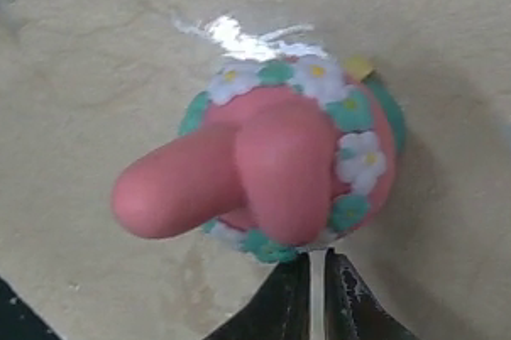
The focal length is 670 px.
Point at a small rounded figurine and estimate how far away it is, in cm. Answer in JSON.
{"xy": [278, 166], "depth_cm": 11.0}
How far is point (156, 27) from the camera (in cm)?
18.3
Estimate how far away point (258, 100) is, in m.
0.12
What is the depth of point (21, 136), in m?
0.20
